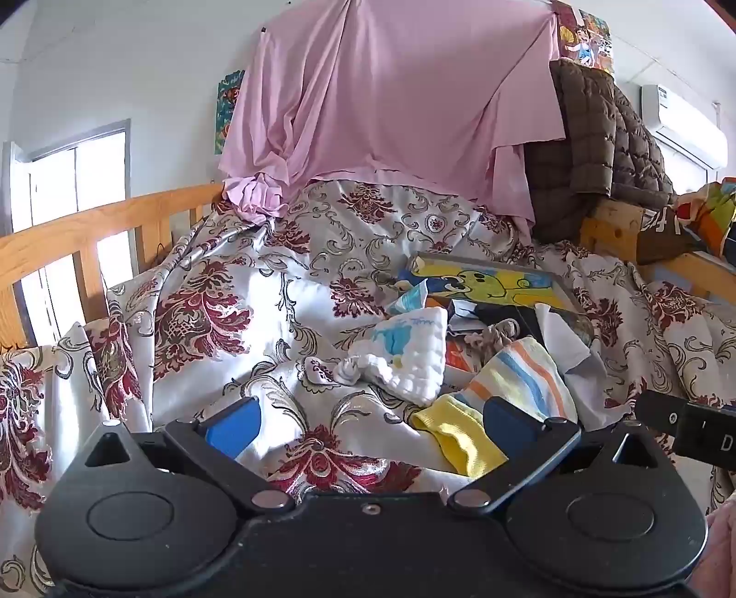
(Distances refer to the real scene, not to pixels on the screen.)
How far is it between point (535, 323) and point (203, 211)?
2.739ft

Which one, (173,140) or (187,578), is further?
(173,140)

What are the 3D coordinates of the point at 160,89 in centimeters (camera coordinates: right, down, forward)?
(-95.5, -102.7, 107.0)

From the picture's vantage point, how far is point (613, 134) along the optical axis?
0.720m

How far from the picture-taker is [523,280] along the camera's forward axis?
0.754 meters

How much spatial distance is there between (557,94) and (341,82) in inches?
30.77

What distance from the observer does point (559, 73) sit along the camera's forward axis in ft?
2.589

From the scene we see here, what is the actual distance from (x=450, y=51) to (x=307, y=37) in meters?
0.574

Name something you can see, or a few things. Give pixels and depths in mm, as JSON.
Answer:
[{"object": "white quilted cloth", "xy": [410, 354], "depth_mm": 363}, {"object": "floral bedspread", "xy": [221, 322], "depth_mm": 375}]

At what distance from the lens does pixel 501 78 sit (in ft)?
3.509

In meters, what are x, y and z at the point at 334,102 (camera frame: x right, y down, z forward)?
(-0.142, -0.804, 1.104)

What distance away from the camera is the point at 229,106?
1124 millimetres

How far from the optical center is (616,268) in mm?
637

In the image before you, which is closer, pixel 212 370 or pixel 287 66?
pixel 212 370

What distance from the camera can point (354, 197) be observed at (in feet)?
3.058

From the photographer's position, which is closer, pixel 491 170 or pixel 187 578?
pixel 187 578

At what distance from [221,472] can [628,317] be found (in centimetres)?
64.0

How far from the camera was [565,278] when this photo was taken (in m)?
0.712
